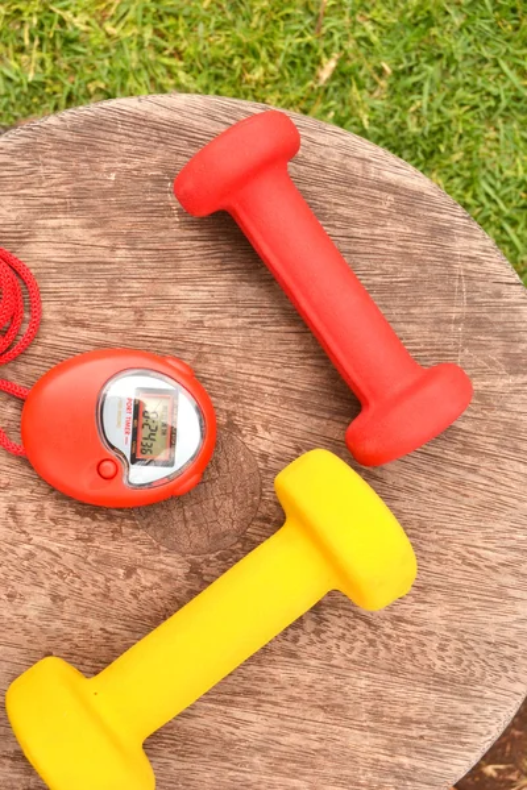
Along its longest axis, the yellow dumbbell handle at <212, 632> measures 10 centimetres.
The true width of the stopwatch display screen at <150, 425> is 4 centimetres.
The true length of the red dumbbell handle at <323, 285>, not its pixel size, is 10 centimetres.
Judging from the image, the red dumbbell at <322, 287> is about 15 centimetres long.
